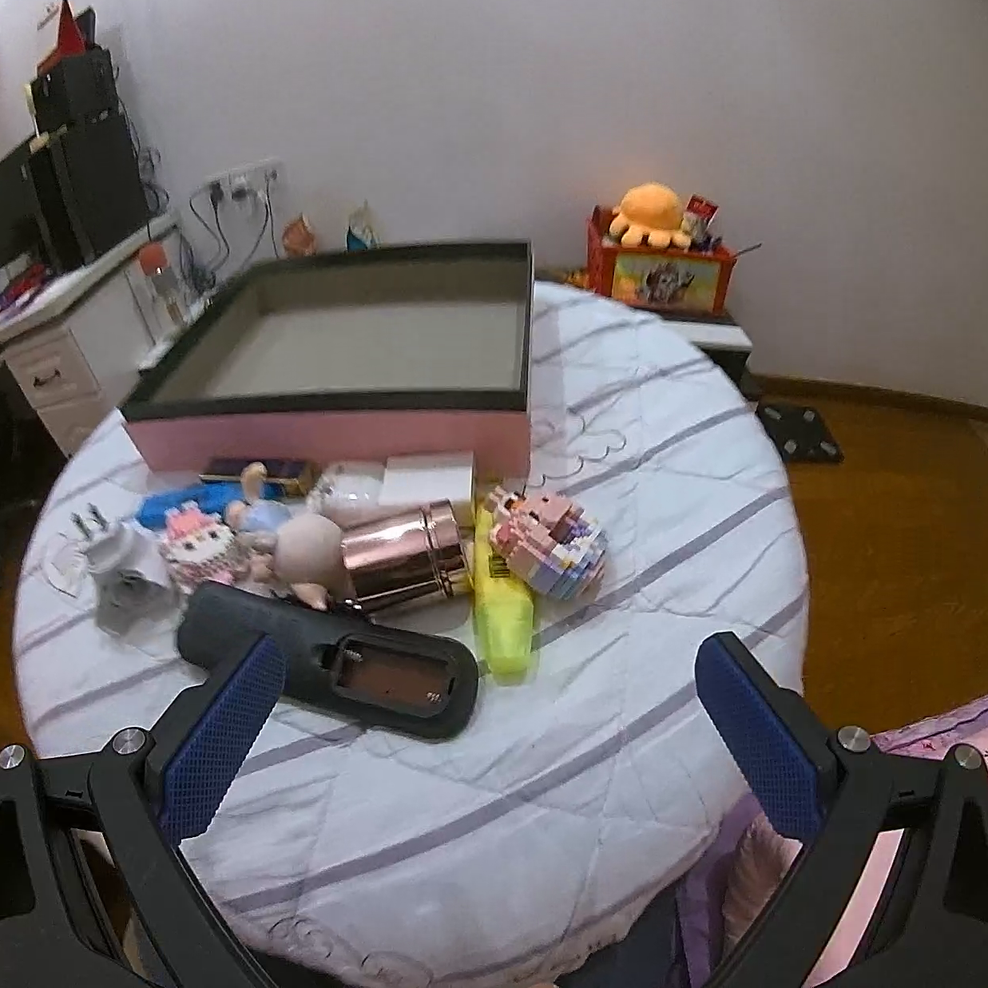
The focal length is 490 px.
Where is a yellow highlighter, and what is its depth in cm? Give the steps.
Position in the image: (502, 600)
Edge pixels: (473, 592), (529, 589)
Size in pixels = √((529 - 473)² + (592 - 589)²) = 56 px
Actual size ≈ 2.6 cm
Distance = focal length × actual size / size in pixels = 490 × 2.6 / 56 = 22.8 cm
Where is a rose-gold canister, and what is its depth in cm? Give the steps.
Position in the image: (409, 557)
Edge pixels: (348, 573), (463, 545)
Size in pixels = √((463 - 348)² + (573 - 545)²) = 118 px
Actual size ≈ 5.2 cm
Distance = focal length × actual size / size in pixels = 490 × 5.2 / 118 = 21.6 cm
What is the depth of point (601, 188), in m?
1.03
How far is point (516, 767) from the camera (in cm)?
17.7
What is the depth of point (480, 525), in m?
0.25
